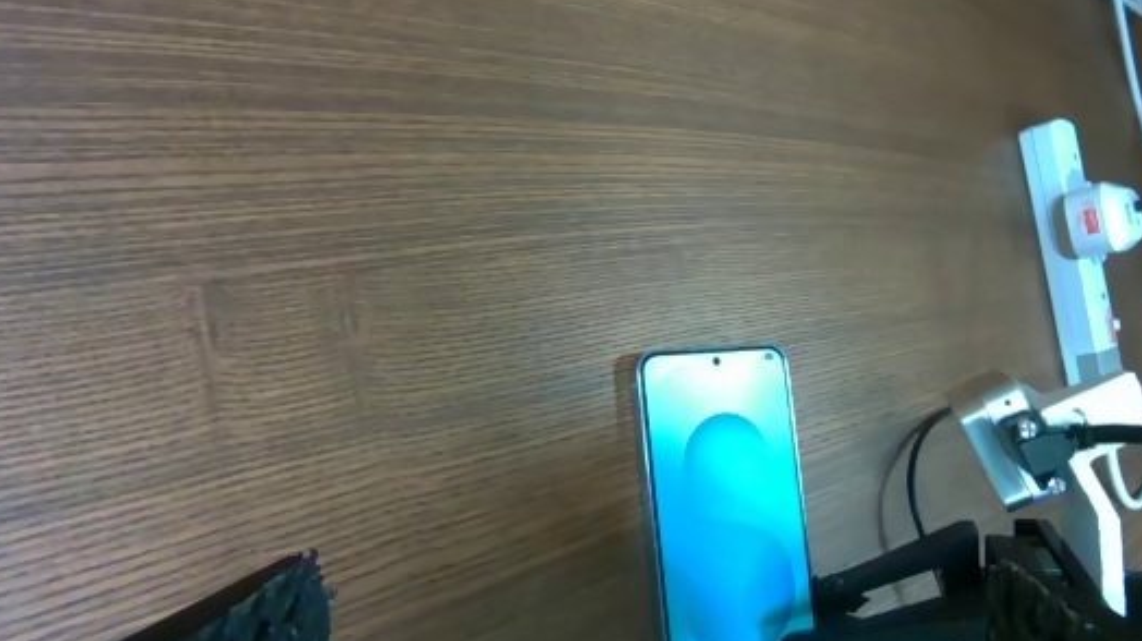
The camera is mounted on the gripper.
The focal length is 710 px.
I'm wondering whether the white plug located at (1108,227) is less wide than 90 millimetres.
Yes

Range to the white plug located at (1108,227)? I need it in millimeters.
472

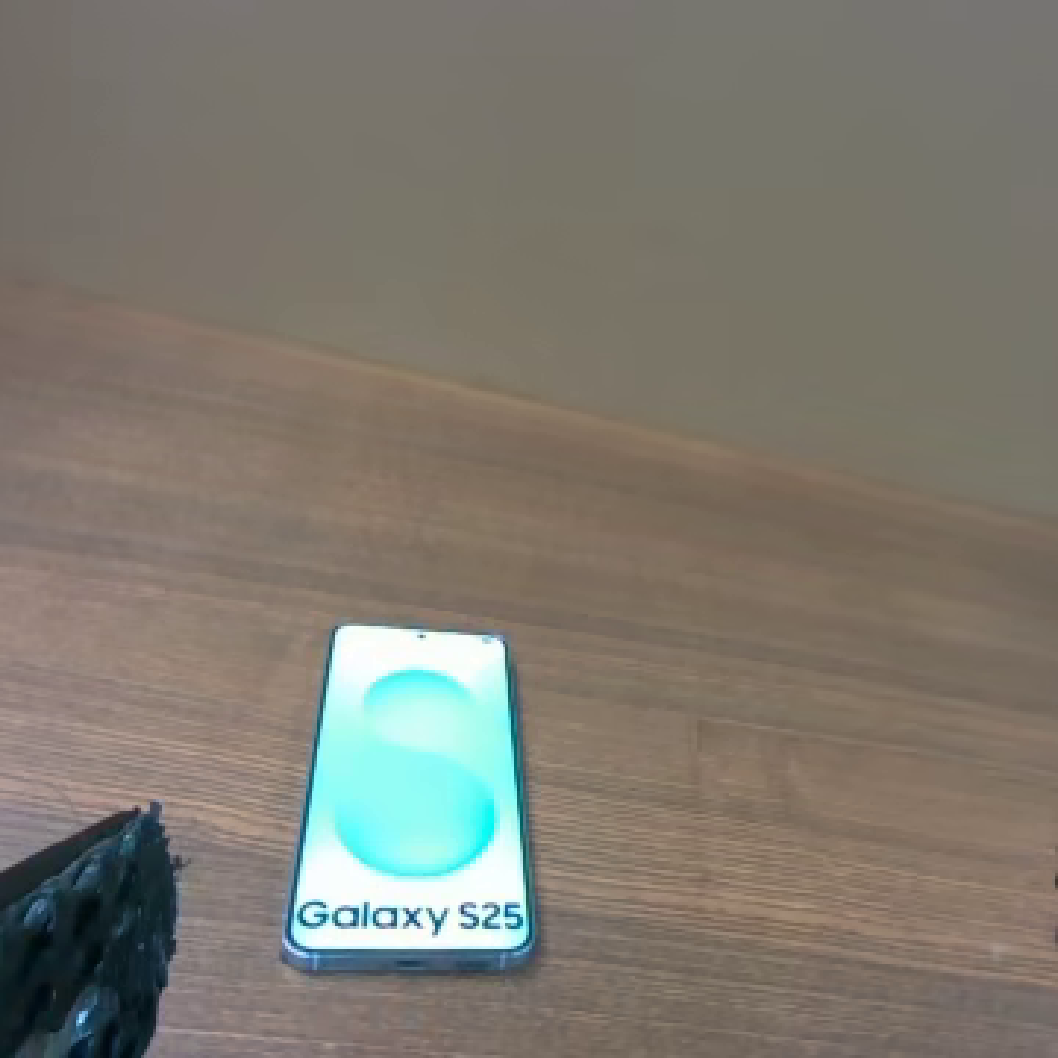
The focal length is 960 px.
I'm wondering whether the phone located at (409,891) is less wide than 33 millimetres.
No

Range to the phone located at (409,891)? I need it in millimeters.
276

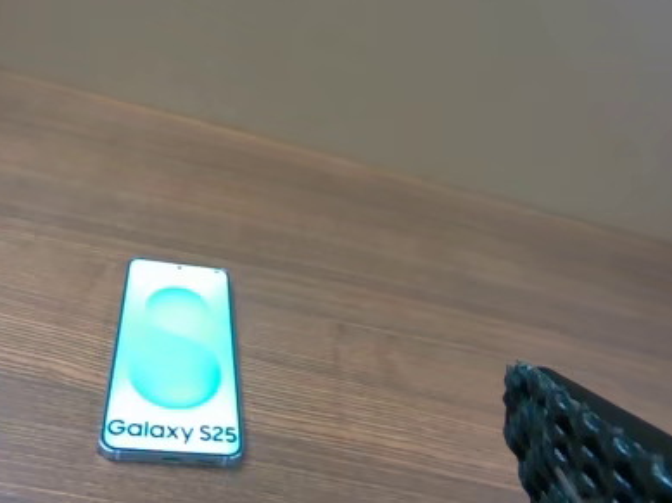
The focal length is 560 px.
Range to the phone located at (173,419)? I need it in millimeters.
280

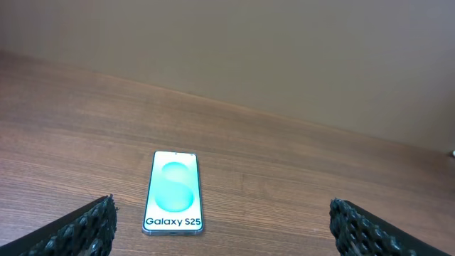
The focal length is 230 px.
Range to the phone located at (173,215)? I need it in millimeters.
276

